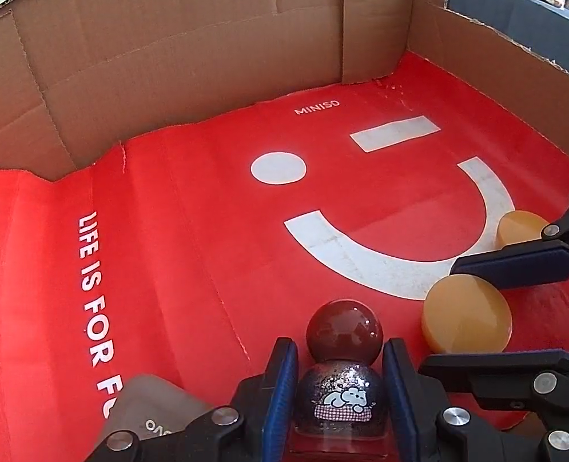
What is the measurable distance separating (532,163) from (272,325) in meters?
0.187

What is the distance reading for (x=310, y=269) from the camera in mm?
154

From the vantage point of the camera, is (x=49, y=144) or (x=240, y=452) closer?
(x=240, y=452)

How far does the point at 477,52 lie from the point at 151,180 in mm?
231

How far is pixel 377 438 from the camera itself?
8.3 centimetres

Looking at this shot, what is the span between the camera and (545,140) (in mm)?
174

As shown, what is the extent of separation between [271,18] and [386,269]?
0.181 meters

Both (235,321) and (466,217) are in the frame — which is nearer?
(235,321)

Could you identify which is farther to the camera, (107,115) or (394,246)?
(107,115)

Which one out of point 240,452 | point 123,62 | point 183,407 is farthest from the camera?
point 123,62

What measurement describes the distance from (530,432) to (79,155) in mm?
295

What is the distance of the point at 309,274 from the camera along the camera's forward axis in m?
0.152

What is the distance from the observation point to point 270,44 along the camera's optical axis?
224 millimetres

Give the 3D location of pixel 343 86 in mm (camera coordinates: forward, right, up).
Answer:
(265, 44, 118)

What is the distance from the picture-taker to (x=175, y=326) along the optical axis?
13.9 cm

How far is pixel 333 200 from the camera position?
0.183 metres

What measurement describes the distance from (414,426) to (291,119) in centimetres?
21.3

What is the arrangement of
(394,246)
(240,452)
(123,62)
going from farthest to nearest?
(123,62)
(394,246)
(240,452)

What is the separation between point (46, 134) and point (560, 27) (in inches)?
45.60

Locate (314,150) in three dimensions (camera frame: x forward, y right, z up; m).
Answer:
(0.216, 0.018, 0.050)

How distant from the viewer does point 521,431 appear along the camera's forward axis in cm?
9.1

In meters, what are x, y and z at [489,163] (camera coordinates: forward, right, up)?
(0.200, 0.132, 0.047)

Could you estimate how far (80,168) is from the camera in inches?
8.74
